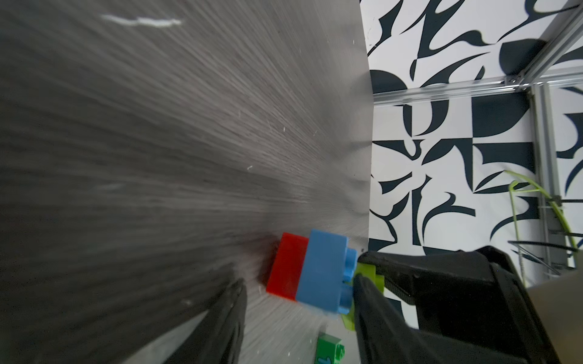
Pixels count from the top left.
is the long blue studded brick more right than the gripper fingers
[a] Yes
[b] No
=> [a]
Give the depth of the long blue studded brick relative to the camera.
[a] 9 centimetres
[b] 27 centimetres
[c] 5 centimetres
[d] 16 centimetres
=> [a]
